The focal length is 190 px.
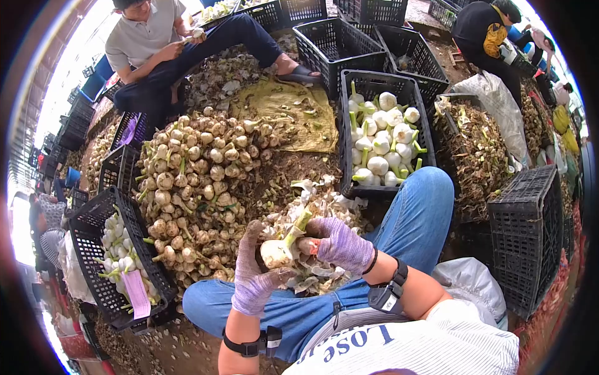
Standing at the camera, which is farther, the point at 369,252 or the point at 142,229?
the point at 142,229

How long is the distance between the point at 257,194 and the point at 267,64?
2.474 ft

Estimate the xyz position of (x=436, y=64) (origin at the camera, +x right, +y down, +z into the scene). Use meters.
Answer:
(0.703, -0.639, 0.646)

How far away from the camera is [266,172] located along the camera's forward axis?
0.795 m

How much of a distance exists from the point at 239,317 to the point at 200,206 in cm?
55.0

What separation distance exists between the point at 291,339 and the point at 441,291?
331 mm

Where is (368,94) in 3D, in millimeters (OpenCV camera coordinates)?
(283, -388, 693)

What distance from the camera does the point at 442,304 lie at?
0.671ft

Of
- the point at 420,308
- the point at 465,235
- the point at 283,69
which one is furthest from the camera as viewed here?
the point at 283,69

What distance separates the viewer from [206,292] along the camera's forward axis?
38.6 cm

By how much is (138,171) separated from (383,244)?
1074mm

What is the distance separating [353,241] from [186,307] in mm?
438

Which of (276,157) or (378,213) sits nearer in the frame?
(378,213)

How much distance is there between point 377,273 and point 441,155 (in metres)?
0.621

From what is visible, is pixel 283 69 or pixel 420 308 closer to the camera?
pixel 420 308

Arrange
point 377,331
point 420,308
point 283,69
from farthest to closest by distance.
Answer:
point 283,69 → point 420,308 → point 377,331

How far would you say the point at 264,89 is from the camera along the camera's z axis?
94.2cm

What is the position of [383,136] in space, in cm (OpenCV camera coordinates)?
(26.7, -16.4, 55.8)

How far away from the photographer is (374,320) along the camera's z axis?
0.288 meters

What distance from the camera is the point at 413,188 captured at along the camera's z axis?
37.9cm

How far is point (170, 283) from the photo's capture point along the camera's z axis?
569mm

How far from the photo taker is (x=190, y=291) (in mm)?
382

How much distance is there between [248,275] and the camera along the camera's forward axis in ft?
0.842
